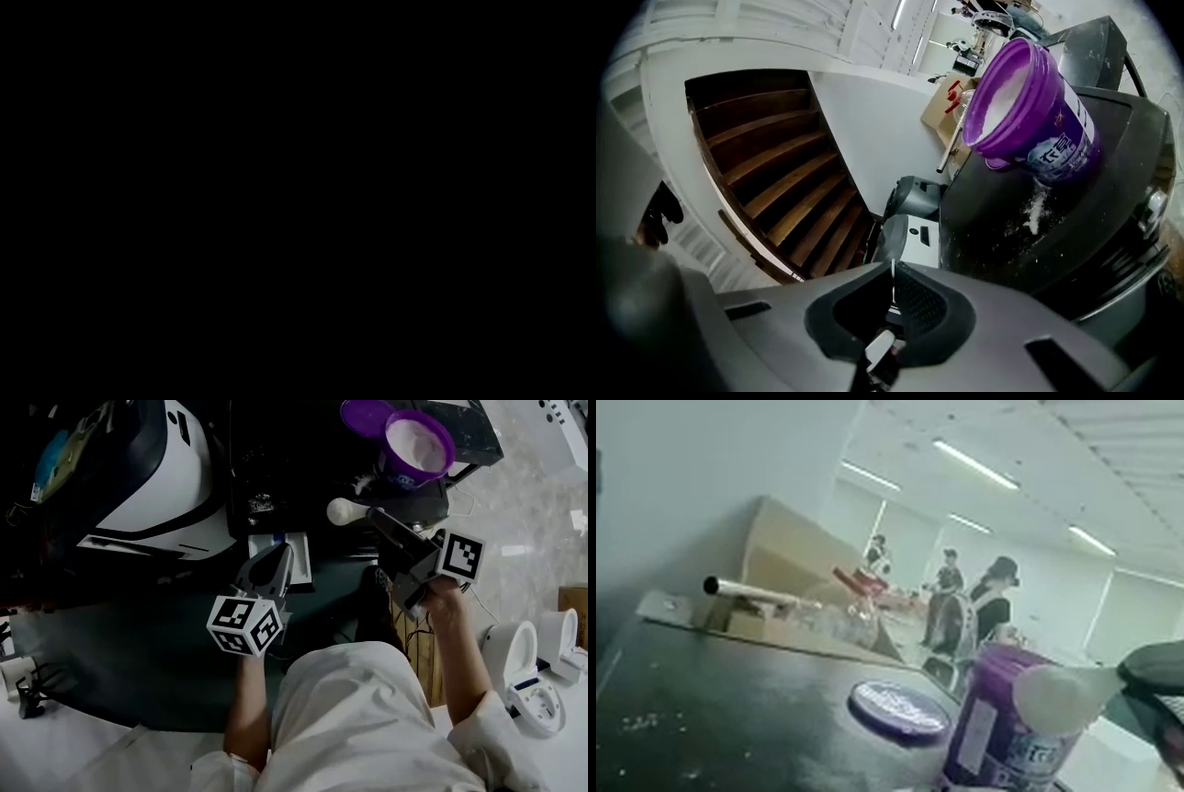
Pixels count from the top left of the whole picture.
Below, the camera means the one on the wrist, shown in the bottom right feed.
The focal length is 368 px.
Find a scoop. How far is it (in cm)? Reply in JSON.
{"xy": [1065, 697], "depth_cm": 19.0}
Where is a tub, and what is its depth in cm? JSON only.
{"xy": [1001, 722], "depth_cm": 38.2}
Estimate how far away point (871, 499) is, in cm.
583.7
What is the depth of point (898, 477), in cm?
554.6
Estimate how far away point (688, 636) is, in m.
0.52
